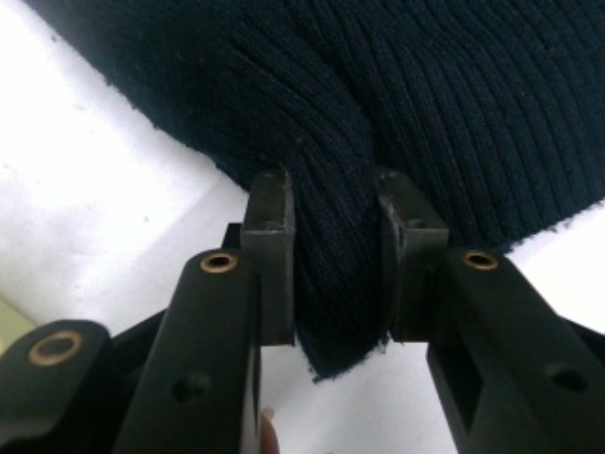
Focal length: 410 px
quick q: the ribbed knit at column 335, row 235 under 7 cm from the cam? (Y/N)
N
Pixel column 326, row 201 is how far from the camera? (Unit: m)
0.101 m
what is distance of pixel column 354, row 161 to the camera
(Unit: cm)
10.3 cm
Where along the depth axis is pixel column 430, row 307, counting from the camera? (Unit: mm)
86 mm
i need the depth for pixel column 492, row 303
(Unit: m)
0.065 m
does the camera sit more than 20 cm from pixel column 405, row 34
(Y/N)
N
